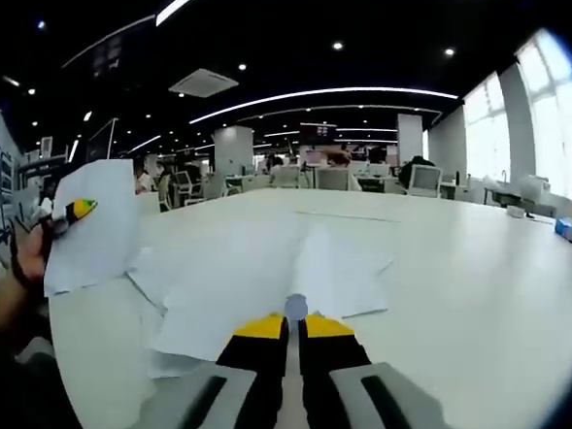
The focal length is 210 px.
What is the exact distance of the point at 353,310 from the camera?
165 mm

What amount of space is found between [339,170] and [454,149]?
3.862 m

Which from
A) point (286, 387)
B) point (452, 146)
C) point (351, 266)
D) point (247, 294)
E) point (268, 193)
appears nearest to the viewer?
point (286, 387)

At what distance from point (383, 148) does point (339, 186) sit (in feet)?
13.072

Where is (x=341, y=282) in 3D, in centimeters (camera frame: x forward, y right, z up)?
(21.5, 6.2, -7.6)

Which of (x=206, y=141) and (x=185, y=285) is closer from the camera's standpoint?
(x=185, y=285)

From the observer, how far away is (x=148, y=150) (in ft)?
17.141

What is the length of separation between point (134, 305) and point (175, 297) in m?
0.054

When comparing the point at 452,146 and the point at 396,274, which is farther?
the point at 452,146

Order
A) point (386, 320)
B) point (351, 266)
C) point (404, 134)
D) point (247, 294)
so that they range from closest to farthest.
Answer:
point (386, 320) → point (247, 294) → point (351, 266) → point (404, 134)

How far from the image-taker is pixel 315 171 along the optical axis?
247.2cm

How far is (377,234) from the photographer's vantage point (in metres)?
0.368

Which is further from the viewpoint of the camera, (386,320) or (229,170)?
(229,170)

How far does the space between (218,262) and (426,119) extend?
276.79 inches

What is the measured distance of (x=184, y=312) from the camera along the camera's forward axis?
6.51 inches

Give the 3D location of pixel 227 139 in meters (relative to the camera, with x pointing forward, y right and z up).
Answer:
(5.480, -1.686, 2.185)

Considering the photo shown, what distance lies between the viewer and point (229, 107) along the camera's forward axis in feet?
14.627

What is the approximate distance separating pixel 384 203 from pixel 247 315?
685mm

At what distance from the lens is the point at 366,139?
567.9 centimetres

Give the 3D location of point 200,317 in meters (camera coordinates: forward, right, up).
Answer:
(0.160, -0.080, -0.094)

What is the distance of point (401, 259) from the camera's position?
256 mm

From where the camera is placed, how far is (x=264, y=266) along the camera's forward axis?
26.4 centimetres

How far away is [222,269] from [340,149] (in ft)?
8.166
